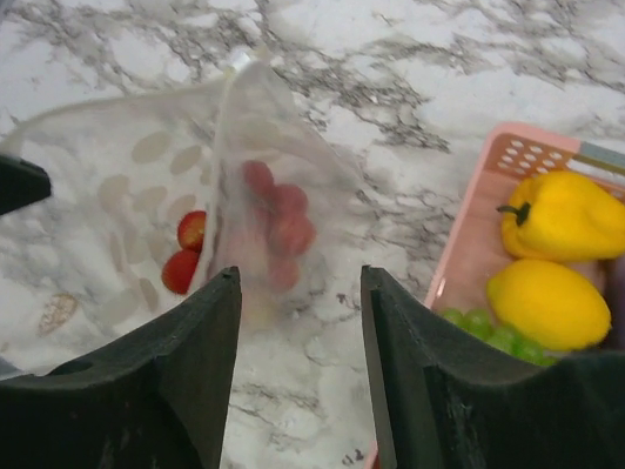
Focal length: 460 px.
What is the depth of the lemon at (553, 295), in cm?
35.5
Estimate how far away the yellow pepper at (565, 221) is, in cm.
35.8
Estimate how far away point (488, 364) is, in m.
0.071
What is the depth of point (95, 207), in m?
0.485
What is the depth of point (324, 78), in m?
0.471
